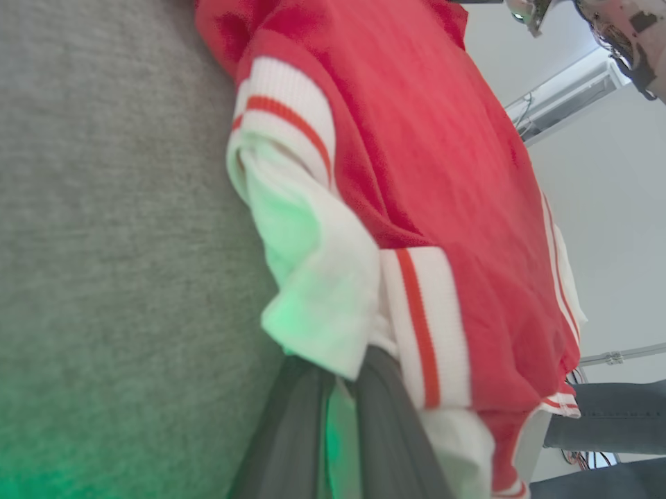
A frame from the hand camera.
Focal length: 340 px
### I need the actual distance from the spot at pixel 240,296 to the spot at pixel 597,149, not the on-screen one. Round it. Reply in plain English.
133cm or so.

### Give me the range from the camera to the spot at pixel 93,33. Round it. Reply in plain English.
Approximately 6cm.

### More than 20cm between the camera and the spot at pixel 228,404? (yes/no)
No

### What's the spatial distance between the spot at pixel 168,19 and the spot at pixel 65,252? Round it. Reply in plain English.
About 6cm.

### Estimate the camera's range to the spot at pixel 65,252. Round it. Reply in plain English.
5cm, roughly.

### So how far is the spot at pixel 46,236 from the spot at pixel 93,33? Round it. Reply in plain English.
~4cm

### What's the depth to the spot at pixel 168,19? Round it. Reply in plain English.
7cm, roughly.

